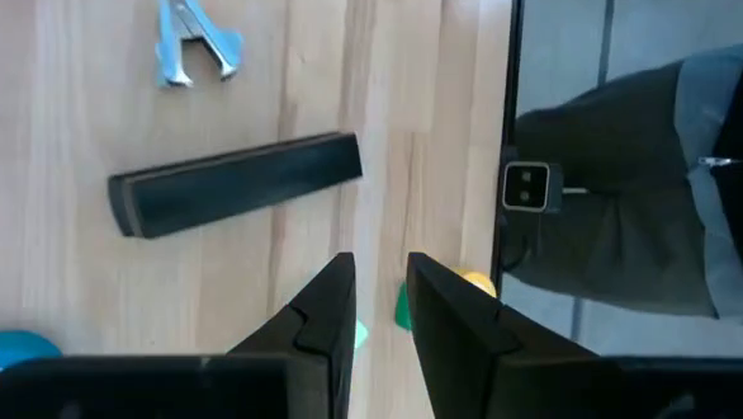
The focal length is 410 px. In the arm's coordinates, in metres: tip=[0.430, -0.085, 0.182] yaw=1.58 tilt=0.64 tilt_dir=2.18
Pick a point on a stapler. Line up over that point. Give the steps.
Stapler: at (236, 184)
Spot straight below the gripper: (208, 223)
Error right in the picture ≈ 0.001 m
Error up in the picture ≈ 0.024 m
Picture right, in the arm's axes = (cos(yaw), sin(yaw)) = (cos(1.58), sin(1.58)) = (-0.009, 1.000)
Picture up, in the arm's axes = (-sin(yaw), cos(yaw)) = (-1.000, -0.009)
Move = error right × picture right + error up × picture up = 0.001 × (-0.009, 1.000) + 0.024 × (-1.000, -0.009) = (-0.024, 0.001) m
Goal = tip + move = (0.430, -0.085) + (-0.024, 0.001) = (0.406, -0.084) m
Length of the move = √((-0.024)² + 0.001²) = 0.024 m
Lined up to begin with (within 0.02 m)? 0.024 ≥ 0.02, so no
